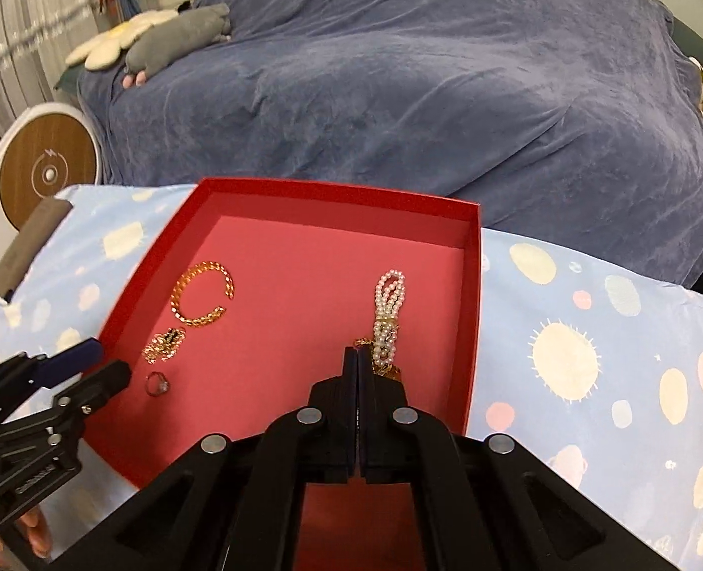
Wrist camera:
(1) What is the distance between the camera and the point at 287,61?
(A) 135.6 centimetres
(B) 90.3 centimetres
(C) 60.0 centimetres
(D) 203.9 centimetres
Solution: (C) 60.0 centimetres
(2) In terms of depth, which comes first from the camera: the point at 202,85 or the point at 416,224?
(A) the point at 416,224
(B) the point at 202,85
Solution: (A) the point at 416,224
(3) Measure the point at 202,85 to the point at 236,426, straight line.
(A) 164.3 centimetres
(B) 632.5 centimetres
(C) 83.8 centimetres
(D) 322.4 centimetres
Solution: (C) 83.8 centimetres
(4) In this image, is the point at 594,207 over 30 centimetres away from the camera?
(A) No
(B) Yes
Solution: (B) Yes
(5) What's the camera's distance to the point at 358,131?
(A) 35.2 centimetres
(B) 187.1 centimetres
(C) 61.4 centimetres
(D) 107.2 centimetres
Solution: (C) 61.4 centimetres
